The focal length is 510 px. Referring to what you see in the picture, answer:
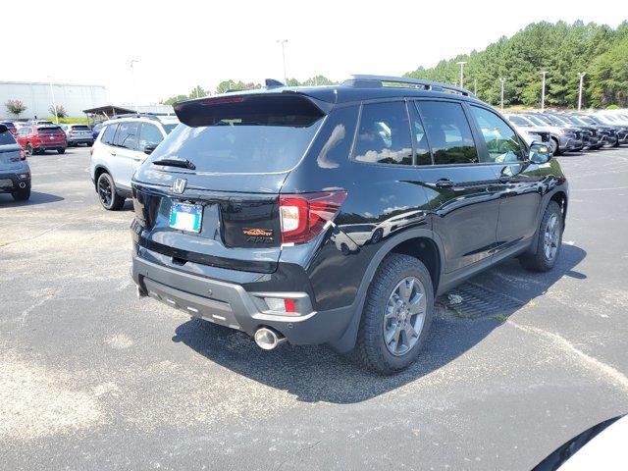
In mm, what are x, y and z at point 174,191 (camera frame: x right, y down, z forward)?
(-887, -277, 3242)

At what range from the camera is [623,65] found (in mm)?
77062

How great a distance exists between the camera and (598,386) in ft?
10.7

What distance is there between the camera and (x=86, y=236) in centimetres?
764

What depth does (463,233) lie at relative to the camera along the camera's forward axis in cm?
396

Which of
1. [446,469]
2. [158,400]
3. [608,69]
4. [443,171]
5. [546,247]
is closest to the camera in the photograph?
[446,469]

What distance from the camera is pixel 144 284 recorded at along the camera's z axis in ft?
11.5

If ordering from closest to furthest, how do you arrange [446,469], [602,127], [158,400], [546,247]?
1. [446,469]
2. [158,400]
3. [546,247]
4. [602,127]

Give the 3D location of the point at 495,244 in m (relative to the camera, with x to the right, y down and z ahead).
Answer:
(1.58, 0.08, 4.47)

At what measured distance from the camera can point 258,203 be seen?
2826mm

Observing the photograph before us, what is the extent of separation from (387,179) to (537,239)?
2.81 metres

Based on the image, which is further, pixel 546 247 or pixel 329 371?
pixel 546 247

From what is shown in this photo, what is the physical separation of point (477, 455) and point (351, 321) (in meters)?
0.97

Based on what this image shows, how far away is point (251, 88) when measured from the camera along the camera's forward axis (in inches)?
144

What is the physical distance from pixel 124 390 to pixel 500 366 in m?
2.54

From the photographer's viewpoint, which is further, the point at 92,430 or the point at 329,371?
the point at 329,371

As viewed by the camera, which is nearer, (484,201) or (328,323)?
(328,323)

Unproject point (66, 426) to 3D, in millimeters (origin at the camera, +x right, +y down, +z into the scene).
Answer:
(-1421, 1095, 2932)

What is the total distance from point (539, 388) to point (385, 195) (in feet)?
5.17

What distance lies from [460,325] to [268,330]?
2.04 meters

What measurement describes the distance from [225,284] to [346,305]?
0.71m

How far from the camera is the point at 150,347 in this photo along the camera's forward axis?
3908 millimetres

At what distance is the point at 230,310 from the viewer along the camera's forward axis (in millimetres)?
2922
